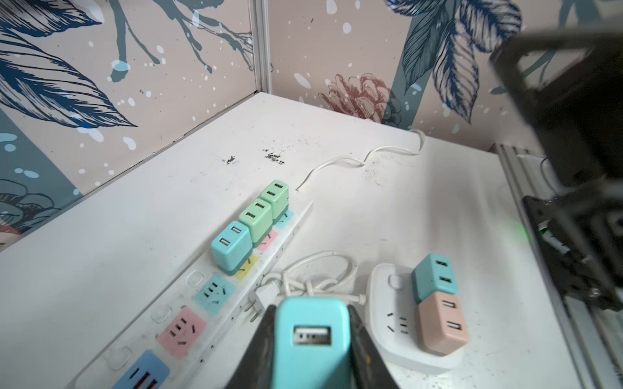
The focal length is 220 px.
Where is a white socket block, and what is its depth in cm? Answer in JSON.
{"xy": [379, 303], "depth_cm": 25.1}
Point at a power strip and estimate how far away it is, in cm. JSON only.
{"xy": [175, 303], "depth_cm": 23.8}
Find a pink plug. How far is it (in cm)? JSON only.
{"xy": [441, 323], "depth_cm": 19.6}
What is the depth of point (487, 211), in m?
0.413
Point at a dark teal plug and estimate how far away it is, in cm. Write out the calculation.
Position in the image: (435, 278)
Edge pixels: (427, 255), (436, 290)
Size in pixels = √((436 − 427)² + (290 − 255)²) = 36 px
True size ≈ 3.7 cm
Depth = focal length × true size ÷ size in pixels = 220 × 3.7 ÷ 36 = 22.6 cm
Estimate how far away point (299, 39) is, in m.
0.641
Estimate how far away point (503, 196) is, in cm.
44.4
